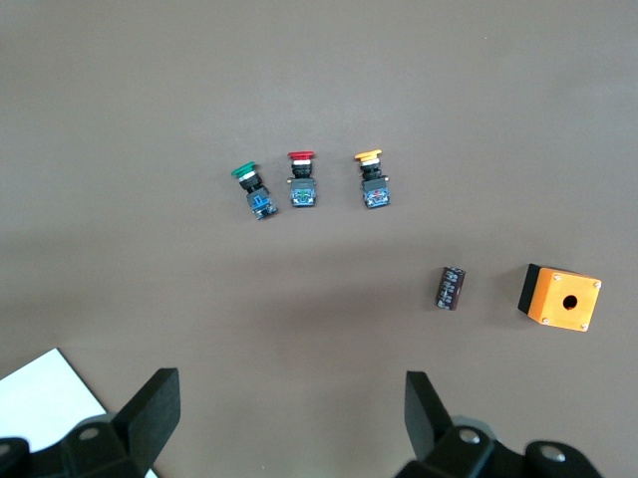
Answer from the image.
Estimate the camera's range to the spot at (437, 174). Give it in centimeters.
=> Its depth is about 57.6 cm.
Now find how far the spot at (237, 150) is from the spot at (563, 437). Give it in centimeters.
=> 71.3 cm or so.
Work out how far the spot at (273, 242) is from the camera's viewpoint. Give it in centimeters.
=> 59.3 cm, roughly.
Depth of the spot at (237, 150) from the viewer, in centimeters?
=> It's about 57.1 cm away.
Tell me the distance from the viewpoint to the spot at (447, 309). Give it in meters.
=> I'd estimate 0.583 m.
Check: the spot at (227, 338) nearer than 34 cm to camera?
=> No
